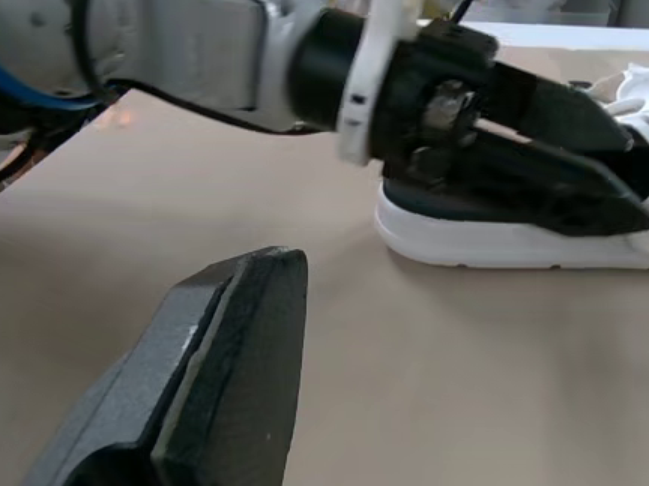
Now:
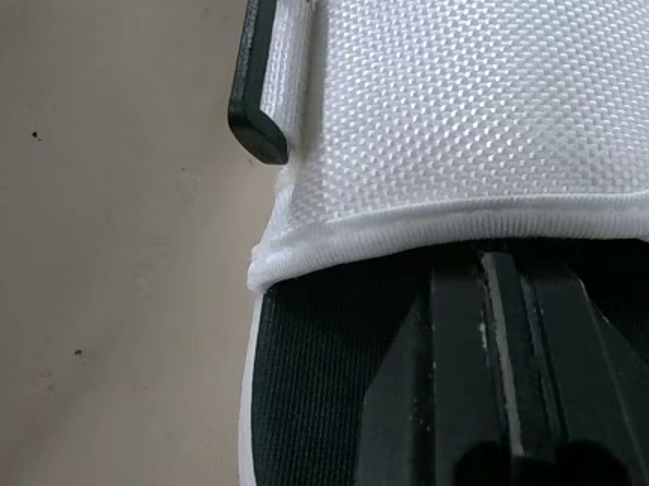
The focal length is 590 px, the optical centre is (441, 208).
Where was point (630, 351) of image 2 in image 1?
on the gripper
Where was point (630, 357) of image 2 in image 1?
on the gripper
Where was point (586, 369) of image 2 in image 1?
on the gripper
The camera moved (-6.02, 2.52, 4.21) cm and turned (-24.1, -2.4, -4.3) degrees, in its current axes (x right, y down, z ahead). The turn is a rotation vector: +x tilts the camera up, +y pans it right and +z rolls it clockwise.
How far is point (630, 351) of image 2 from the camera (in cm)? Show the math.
Match in image 1: it moves with the camera, so can't triangulate
Depth ≈ 6.6 cm
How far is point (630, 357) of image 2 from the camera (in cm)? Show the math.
Match in image 1: it moves with the camera, so can't triangulate
Depth ≈ 6.4 cm
